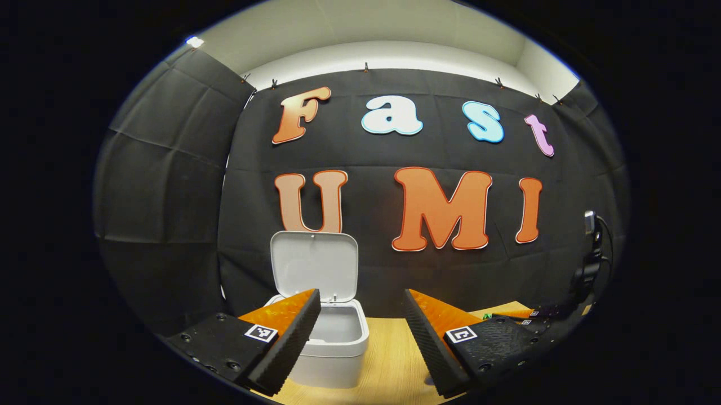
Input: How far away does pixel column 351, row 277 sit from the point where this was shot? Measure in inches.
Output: 16.8 inches
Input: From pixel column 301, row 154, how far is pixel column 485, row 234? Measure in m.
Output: 0.854 meters
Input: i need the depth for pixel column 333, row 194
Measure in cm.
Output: 66.7 centimeters
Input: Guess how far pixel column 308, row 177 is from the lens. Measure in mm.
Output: 723 millimeters
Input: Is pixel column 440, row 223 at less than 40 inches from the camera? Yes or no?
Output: yes
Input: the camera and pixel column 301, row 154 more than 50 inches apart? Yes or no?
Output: no
